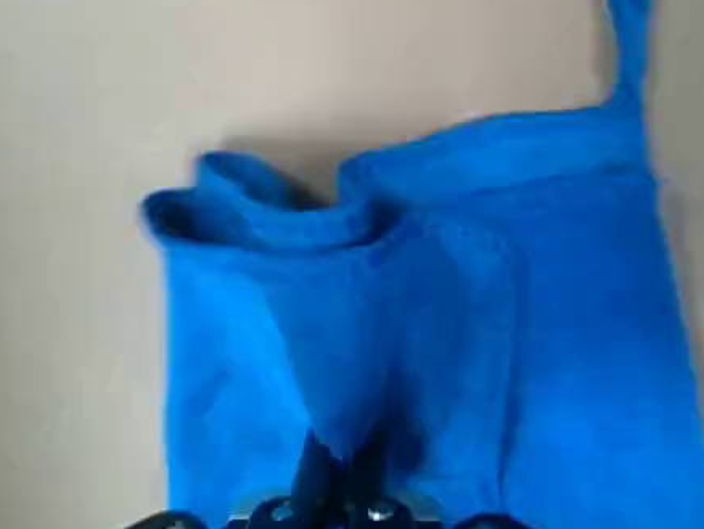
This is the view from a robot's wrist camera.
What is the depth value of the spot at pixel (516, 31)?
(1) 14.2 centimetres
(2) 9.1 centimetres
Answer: 1
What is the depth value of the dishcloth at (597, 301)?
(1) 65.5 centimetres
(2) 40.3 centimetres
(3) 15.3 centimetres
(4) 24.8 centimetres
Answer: 3
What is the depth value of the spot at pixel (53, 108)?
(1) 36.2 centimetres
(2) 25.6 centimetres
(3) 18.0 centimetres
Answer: 3
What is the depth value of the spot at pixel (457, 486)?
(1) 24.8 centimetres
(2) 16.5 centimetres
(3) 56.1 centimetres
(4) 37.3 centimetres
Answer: 2
